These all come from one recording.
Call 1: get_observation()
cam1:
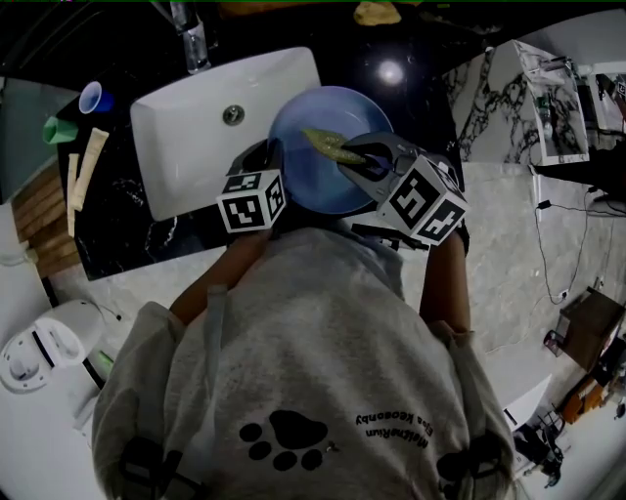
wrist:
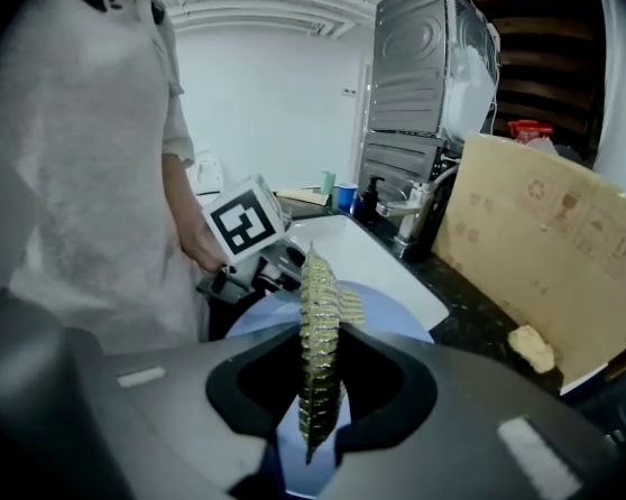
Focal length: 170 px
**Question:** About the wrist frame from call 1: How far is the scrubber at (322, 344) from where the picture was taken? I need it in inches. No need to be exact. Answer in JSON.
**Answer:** {"value_in": 3}

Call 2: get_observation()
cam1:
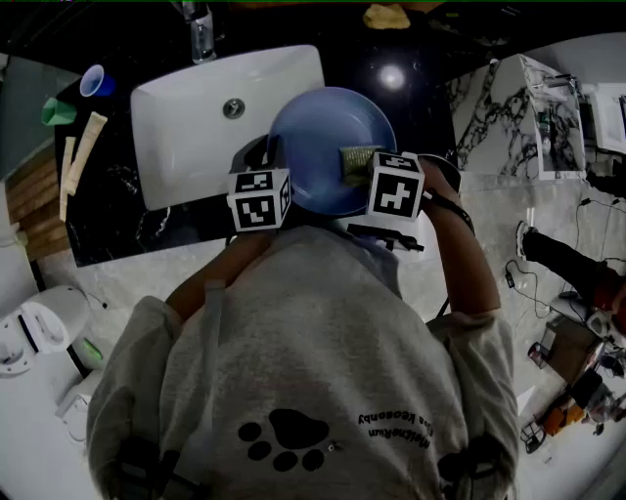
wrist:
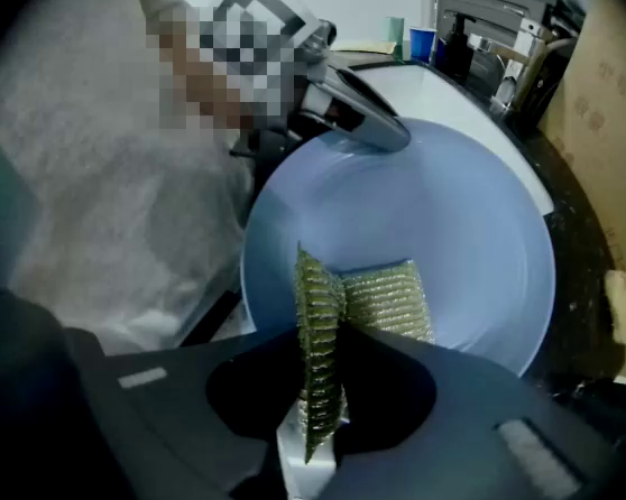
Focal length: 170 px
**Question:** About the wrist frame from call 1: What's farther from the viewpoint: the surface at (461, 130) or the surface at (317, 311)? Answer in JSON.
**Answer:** {"value": "surface at (461, 130)"}

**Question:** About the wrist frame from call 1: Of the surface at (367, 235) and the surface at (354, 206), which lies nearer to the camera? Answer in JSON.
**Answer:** {"value": "surface at (367, 235)"}

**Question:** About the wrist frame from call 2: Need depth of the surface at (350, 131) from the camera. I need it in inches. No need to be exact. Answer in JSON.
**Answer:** {"value_in": 5}

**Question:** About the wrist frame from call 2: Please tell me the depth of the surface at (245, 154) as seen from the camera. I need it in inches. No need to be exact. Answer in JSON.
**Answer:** {"value_in": 6}

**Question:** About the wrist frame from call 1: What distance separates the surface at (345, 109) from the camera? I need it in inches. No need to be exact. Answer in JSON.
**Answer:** {"value_in": 74}

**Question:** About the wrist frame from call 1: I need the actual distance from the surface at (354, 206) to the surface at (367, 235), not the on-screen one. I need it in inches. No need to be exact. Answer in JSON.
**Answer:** {"value_in": 6}

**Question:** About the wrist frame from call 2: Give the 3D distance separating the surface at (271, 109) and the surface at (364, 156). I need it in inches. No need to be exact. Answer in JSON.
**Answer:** {"value_in": 4}

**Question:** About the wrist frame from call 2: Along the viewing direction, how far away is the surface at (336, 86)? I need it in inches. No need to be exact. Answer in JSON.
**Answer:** {"value_in": 3}

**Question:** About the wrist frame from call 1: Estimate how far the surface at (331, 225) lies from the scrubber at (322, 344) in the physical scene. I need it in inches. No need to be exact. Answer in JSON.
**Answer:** {"value_in": 20}

